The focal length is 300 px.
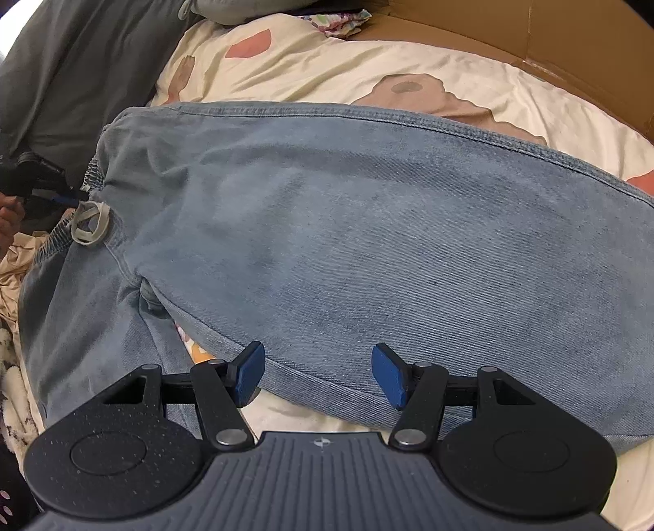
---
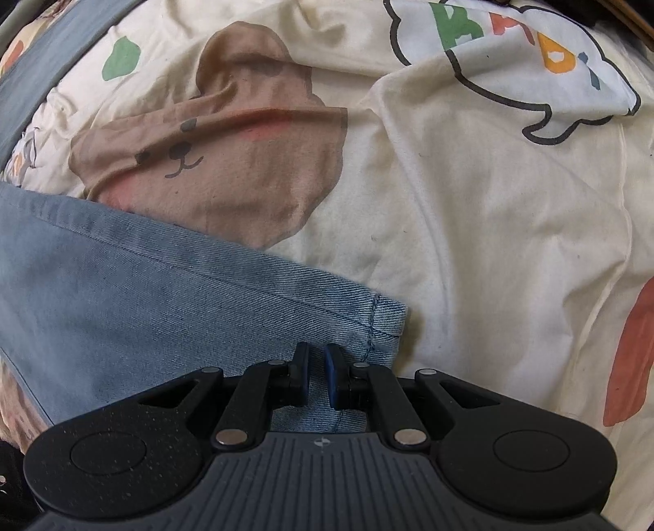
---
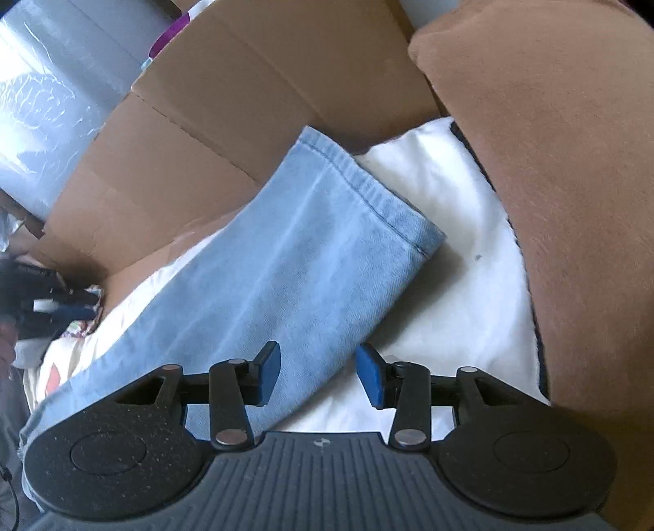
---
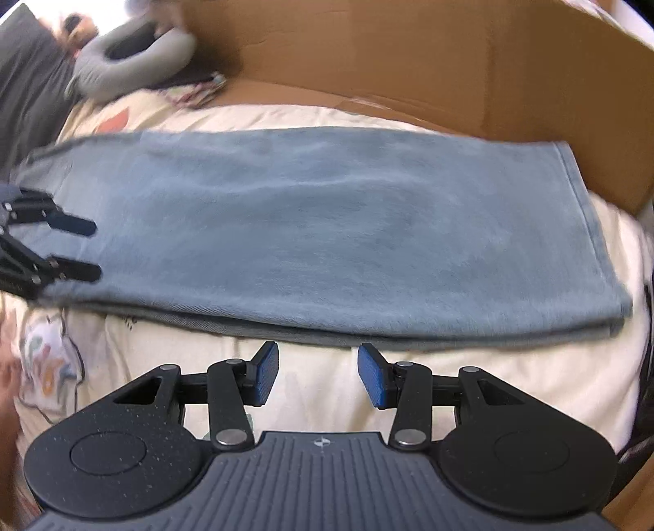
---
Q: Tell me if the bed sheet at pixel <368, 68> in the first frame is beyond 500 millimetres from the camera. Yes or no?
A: No
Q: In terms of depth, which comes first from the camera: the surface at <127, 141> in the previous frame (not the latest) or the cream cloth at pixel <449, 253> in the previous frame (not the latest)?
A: The cream cloth at pixel <449, 253> in the previous frame (not the latest)
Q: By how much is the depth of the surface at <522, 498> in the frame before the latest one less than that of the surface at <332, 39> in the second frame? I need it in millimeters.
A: 116 millimetres
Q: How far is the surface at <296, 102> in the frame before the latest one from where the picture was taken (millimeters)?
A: ~213 millimetres
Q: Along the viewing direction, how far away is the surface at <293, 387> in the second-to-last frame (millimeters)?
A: ~166 millimetres
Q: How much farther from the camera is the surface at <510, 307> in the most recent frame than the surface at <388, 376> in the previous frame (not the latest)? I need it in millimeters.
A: 87 millimetres
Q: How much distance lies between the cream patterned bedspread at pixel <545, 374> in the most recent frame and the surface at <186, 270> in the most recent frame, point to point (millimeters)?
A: ~289 millimetres
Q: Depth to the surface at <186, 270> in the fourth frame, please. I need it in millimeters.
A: ~236 millimetres
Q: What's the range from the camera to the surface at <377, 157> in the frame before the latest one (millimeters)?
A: ~223 millimetres
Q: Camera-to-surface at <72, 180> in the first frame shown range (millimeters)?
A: ~468 millimetres
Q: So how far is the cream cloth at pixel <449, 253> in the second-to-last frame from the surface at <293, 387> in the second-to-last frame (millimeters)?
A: ~115 millimetres
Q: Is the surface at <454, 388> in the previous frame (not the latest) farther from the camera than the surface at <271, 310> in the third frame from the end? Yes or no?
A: No
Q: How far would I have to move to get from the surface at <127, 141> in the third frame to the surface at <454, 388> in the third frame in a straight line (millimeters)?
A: ~334 millimetres
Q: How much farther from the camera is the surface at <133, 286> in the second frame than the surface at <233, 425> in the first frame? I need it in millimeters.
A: 83 millimetres
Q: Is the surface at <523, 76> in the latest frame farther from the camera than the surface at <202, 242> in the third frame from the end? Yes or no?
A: Yes
